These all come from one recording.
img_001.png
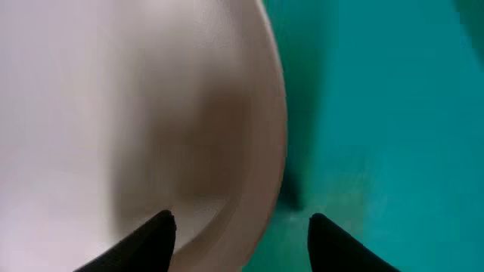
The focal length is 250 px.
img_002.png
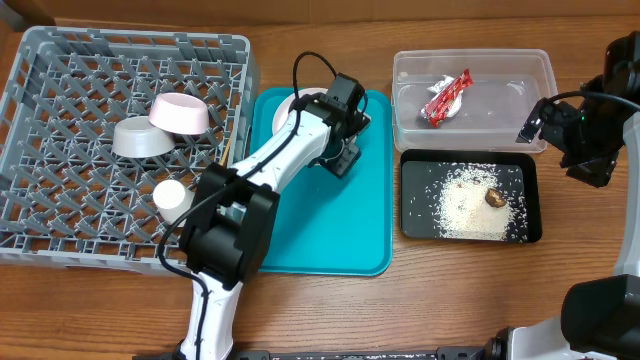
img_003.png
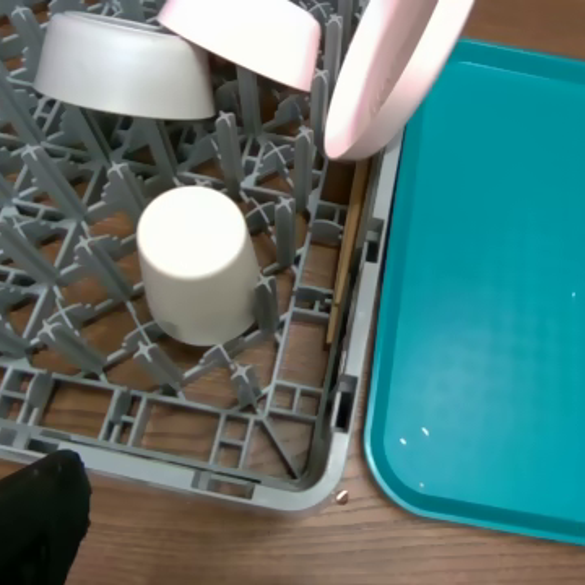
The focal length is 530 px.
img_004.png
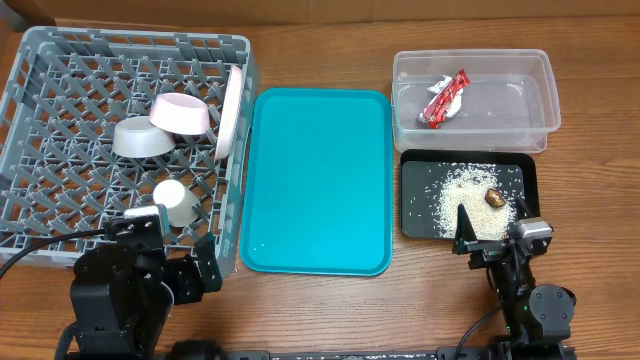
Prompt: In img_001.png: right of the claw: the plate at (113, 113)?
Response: No

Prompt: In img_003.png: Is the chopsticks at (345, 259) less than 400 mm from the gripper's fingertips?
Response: Yes

